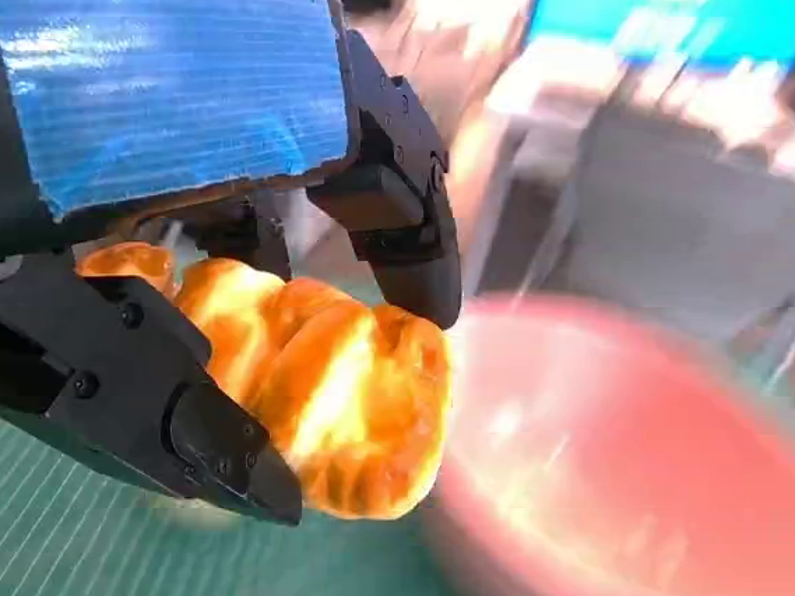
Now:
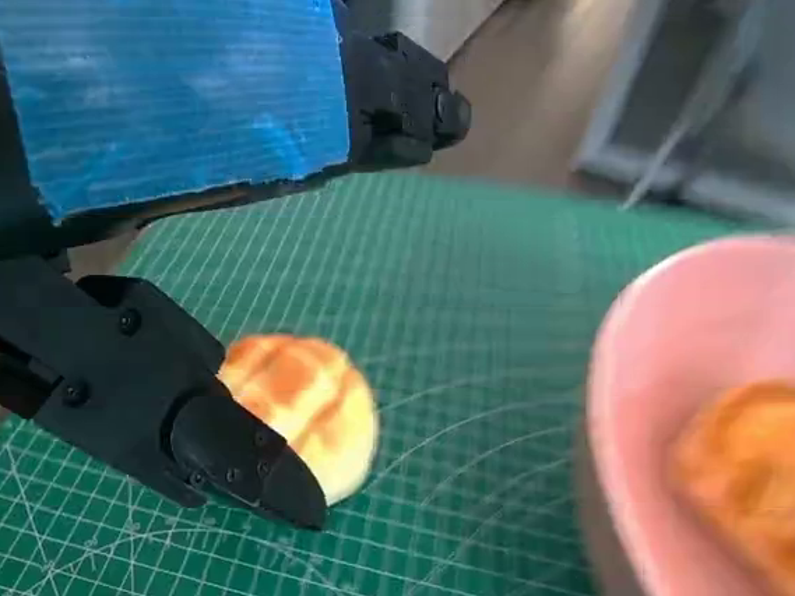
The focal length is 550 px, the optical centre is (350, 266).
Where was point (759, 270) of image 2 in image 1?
[540, 322]
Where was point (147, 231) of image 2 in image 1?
hidden
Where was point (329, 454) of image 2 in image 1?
hidden
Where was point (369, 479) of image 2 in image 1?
hidden
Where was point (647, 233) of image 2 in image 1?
hidden
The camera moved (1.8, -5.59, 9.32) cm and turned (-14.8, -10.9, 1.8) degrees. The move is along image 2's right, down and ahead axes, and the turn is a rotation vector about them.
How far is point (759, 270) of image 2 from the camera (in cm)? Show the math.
Match in image 1: (540, 322)
Lens distortion: small
Without the rotation = (540, 322) rotated by (14.8, 10.9, -1.8) degrees = (669, 169)
Parallax in y = 169 - 270 = -101 px
Pixels from centre = 169 - 266 = -97 px
Depth = (focal length × move down - pixels from centre × move ahead) / parallax = (550 × (-5.59) - (-97) × 9.32) / (-101) = (-3074.5 - (-904.04)) / (-101) = -2170.46 / (-101) = 21.5 cm
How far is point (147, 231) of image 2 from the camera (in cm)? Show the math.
Match in image 1: hidden, so can't triangulate
Depth by eye ≈ 34.8 cm
